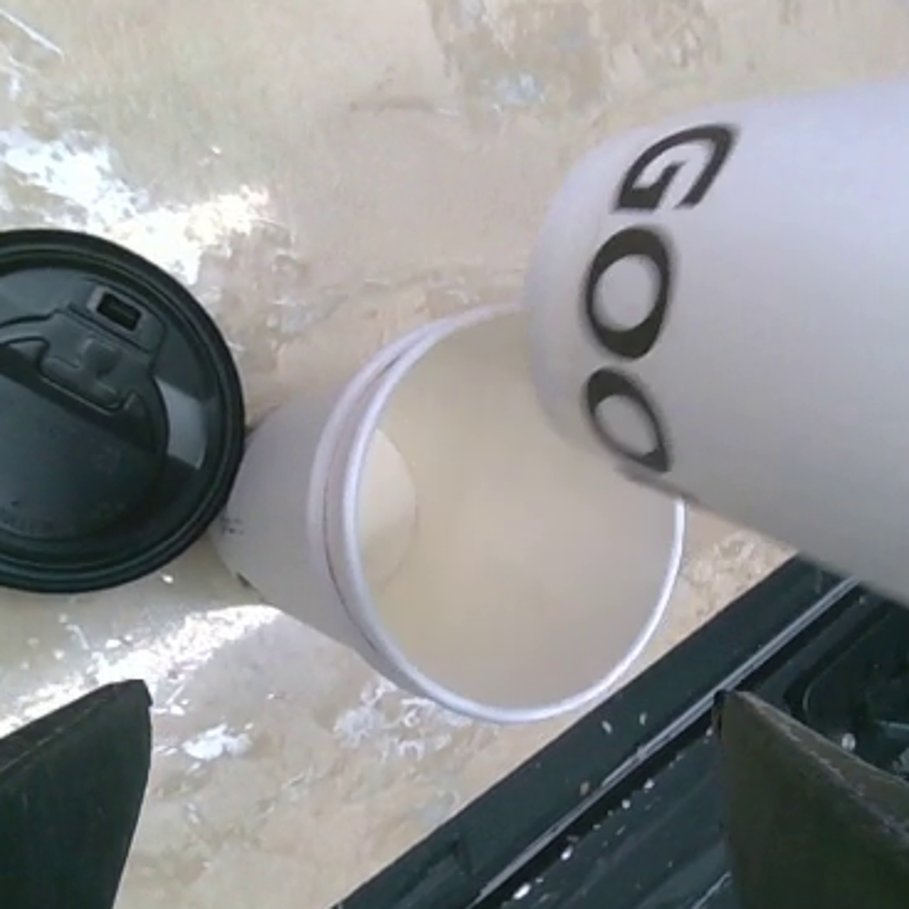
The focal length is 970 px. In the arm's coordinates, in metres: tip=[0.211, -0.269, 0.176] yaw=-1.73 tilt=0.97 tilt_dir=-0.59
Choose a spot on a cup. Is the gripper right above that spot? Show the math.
Cup: pixel (411, 510)
Going straight down, the gripper lands at: (153, 632)
Offset right in the picture ≈ 0.084 m
Offset up in the picture ≈ 0.039 m
Picture right, in the arm's axes = (cos(yaw), sin(yaw)) = (cos(-1.73), sin(-1.73)) = (-0.159, -0.987)
Picture up, in the arm's axes = (-sin(yaw), cos(yaw)) = (0.987, -0.159)
Move = offset right × picture right + offset up × picture up = 0.084 × (-0.159, -0.987) + 0.039 × (0.987, -0.159) = (0.025, -0.089) m
Goal = tip + move = (0.211, -0.269) + (0.025, -0.089) = (0.236, -0.358) m
Length of the move = √(0.025² + (-0.089)²) = 0.092 m
Lined up (within 0.02 m)? 0.092 ≥ 0.02, so no
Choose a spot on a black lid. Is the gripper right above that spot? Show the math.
Black lid: pixel (50, 406)
Going straight down, the gripper lands at: (153, 632)
Offset right in the picture ≈ -0.032 m
Offset up in the picture ≈ 0.062 m
Picture right, in the arm's axes = (cos(yaw), sin(yaw)) = (cos(-1.73), sin(-1.73)) = (-0.159, -0.987)
Picture up, in the arm's axes = (-sin(yaw), cos(yaw)) = (0.987, -0.159)
Move = offset right × picture right + offset up × picture up = -0.032 × (-0.159, -0.987) + 0.062 × (0.987, -0.159) = (0.066, 0.022) m
Goal = tip + move = (0.211, -0.269) + (0.066, 0.022) = (0.277, -0.247) m
Length of the move = √(0.066² + 0.022²) = 0.070 m
Lined up (within 0.02 m)? 0.070 ≥ 0.02, so no
